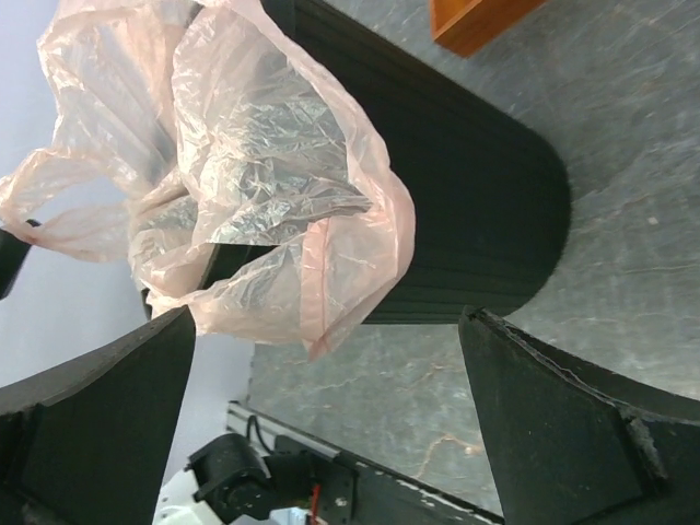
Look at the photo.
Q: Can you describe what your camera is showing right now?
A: My two dark gripper fingers are in front of a black trash bin lined with a translucent pinkish plastic bag, standing on a grey floor, with part of an orange object near the top edge.
Q: Depth reading at the black trash bin @ column 467, row 196?
A: 11.8 in
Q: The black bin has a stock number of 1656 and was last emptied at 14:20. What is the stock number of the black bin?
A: It is 1656.
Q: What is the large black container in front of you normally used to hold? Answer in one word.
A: Trash
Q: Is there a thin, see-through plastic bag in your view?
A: Yes, there is.
Q: I'd like the distance from the camera to pixel column 298, row 194.
A: 6.2 in
